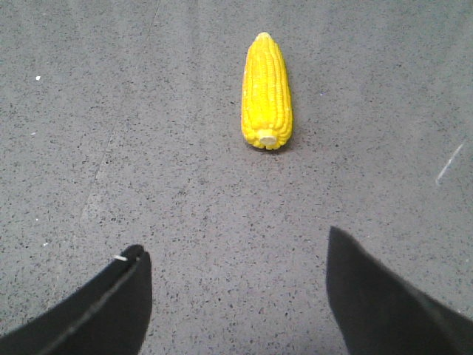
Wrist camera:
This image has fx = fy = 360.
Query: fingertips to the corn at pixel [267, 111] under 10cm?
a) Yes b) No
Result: b) No
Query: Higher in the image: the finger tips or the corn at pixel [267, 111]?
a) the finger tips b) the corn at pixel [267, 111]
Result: b) the corn at pixel [267, 111]
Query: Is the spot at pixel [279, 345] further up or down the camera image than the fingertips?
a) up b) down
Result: b) down
